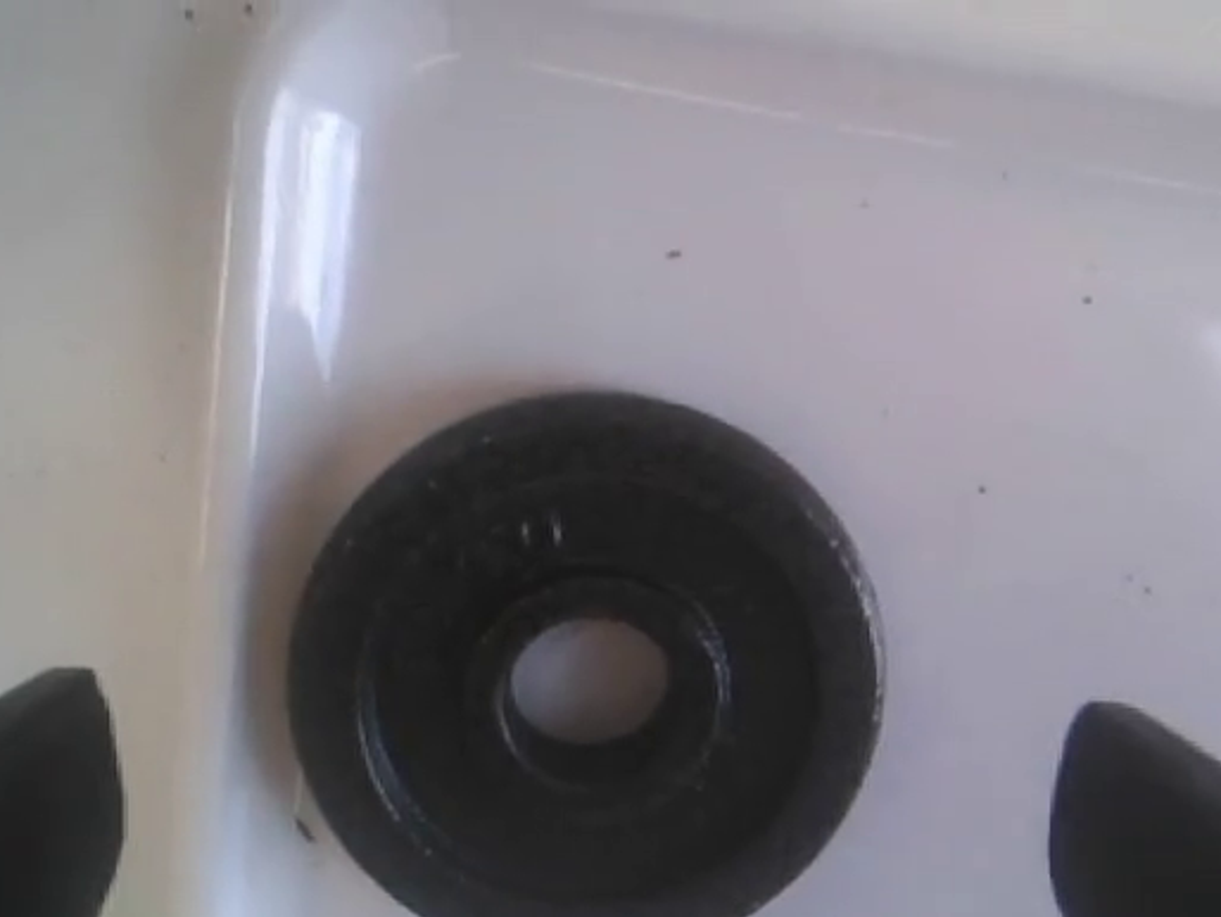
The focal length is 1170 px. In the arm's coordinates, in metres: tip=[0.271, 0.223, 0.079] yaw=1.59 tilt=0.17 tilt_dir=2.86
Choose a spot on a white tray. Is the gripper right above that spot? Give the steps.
White tray: at (1044, 310)
Spot straight below the gripper: (578, 637)
Error right in the image: about 0.071 m
Error up in the image: about 0.053 m
Image right, in the arm's axes = (cos(yaw), sin(yaw)) = (cos(1.59), sin(1.59)) = (-0.019, 1.000)
Image up, in the arm's axes = (-sin(yaw), cos(yaw)) = (-1.000, -0.019)
Move = error right * image right + error up * image up = 0.071 * (-0.019, 1.000) + 0.053 * (-1.000, -0.019) = (-0.054, 0.070) m
Target = tip + move = (0.271, 0.223) + (-0.054, 0.070) = (0.217, 0.293) m
Length of the move = sqrt((-0.054)^2 + 0.070^2) = 0.088 m
Lined up (within 0.02 m)? 0.088 >= 0.02, so no
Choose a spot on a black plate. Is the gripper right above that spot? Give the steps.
Black plate: at (590, 680)
Spot straight below the gripper: (578, 637)
Error right in the image: about 0.002 m
Error up in the image: about -0.007 m
Image right, in the arm's axes = (cos(yaw), sin(yaw)) = (cos(1.59), sin(1.59)) = (-0.019, 1.000)
Image up, in the arm's axes = (-sin(yaw), cos(yaw)) = (-1.000, -0.019)
Move = error right * image right + error up * image up = 0.002 * (-0.019, 1.000) + (-0.007) * (-1.000, -0.019) = (0.007, 0.002) m
Target = tip + move = (0.271, 0.223) + (0.007, 0.002) = (0.278, 0.225) m
Length of the move = sqrt(0.007^2 + 0.002^2) = 0.007 m
Lined up (within 0.02 m)? 0.007 < 0.02, so yes
